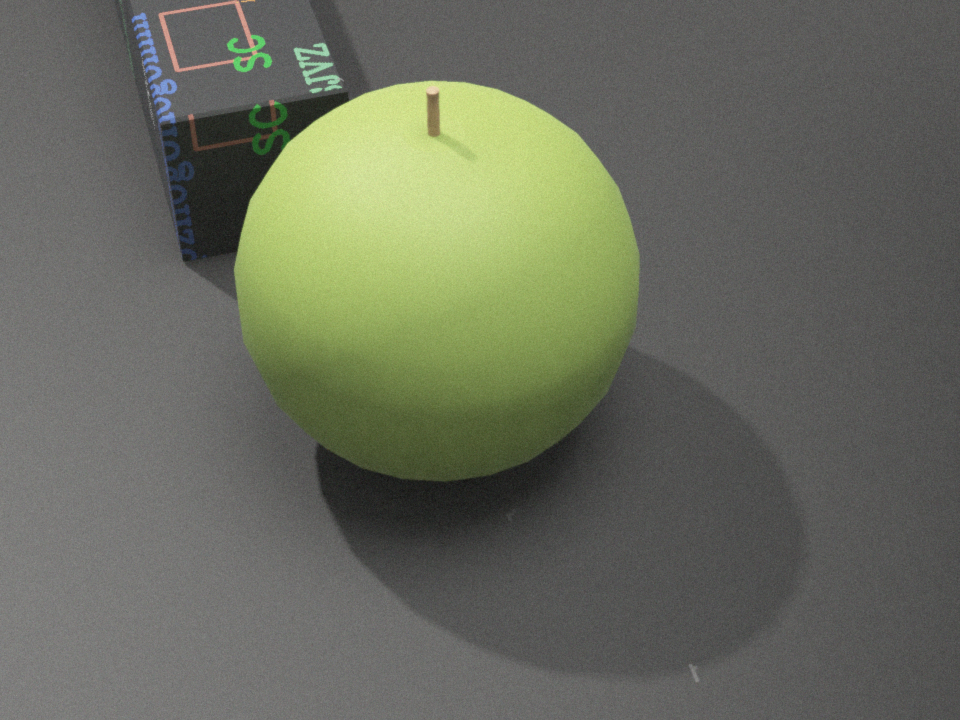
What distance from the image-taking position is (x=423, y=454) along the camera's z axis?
1.138 ft

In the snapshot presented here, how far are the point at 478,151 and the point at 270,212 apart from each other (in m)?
0.043

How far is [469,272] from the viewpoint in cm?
32.9

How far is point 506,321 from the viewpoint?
0.331 meters

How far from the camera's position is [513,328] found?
0.332m

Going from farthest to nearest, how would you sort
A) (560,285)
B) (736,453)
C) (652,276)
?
(652,276) > (736,453) > (560,285)

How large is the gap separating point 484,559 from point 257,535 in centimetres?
4.8

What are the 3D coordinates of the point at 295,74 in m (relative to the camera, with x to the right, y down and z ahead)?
(-0.043, -0.067, 0.413)

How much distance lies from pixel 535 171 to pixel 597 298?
1.07 inches

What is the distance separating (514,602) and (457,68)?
0.183 m

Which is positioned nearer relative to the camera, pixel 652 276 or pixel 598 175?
pixel 598 175

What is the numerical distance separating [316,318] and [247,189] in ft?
0.312

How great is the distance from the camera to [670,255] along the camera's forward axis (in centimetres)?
43.3

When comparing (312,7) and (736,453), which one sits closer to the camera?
(736,453)

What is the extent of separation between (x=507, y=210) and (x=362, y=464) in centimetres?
6.3

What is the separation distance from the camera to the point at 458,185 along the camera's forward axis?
1.094 ft

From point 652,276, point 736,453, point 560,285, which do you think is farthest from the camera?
point 652,276

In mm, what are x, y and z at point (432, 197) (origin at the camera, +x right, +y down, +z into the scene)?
(-9, -30, 332)

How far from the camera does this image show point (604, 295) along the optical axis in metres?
0.344

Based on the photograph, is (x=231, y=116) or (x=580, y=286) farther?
(x=231, y=116)

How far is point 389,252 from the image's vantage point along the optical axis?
32.9 cm

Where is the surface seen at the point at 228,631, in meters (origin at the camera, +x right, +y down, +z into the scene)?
(-0.050, 0.054, 0.354)

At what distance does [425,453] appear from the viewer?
1.137 feet
